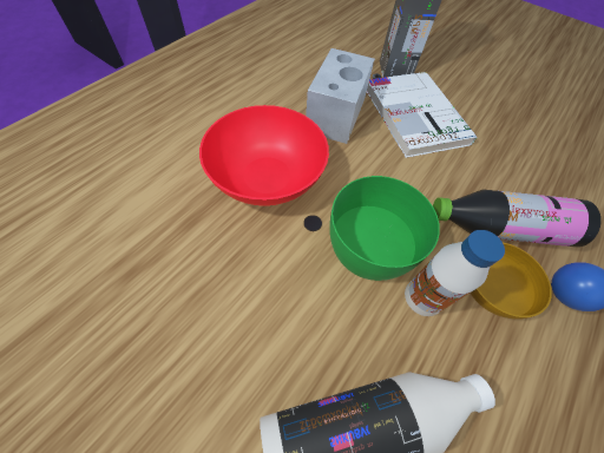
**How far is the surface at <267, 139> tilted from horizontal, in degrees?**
43 deg

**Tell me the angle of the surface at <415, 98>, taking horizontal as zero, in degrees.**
0 deg

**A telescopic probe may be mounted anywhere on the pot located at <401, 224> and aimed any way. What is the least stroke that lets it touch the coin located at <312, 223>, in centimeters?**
1.6 cm

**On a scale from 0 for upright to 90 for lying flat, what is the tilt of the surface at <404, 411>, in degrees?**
78 deg

